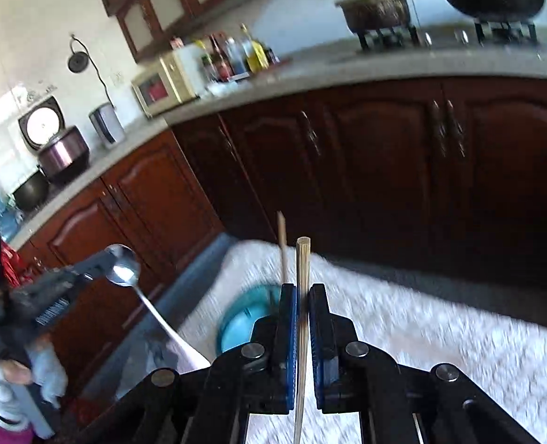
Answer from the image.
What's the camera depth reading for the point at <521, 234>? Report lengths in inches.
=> ~24 inches
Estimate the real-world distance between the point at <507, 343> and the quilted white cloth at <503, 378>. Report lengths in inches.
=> ~2 inches
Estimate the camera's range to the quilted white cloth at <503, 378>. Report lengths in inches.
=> ~9 inches
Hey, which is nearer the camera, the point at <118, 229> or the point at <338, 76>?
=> the point at <338, 76>
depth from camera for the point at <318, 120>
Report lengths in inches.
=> ~33 inches
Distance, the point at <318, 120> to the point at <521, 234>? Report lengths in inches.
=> ~28 inches
